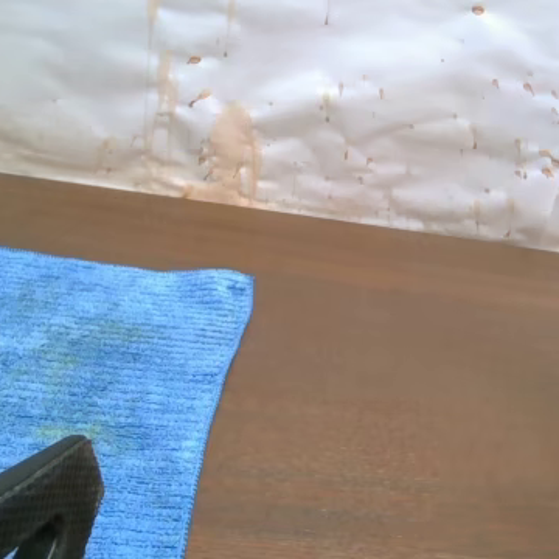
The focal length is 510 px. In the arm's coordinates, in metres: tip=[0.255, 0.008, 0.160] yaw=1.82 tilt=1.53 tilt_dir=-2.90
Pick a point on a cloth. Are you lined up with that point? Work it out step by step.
Cloth: pixel (14, 387)
Where the gripper would land, going straight down: below the picture
Error right in the picture ≈ -0.186 m
Error up in the picture ≈ 0.162 m
Picture right, in the arm's axes = (cos(yaw), sin(yaw)) = (cos(1.82), sin(1.82)) = (-0.247, 0.969)
Picture up, in the arm's axes = (-sin(yaw), cos(yaw)) = (-0.969, -0.247)
Move = error right × picture right + error up × picture up = -0.186 × (-0.247, 0.969) + 0.162 × (-0.969, -0.247) = (-0.111, -0.220) m
New position = tip + move = (0.255, 0.008) + (-0.111, -0.220) = (0.144, -0.212) m
Distance to move = √((-0.111)² + (-0.220)²) = 0.246 m
Lined up (within 0.02 m)? 0.246 ≥ 0.02, so no
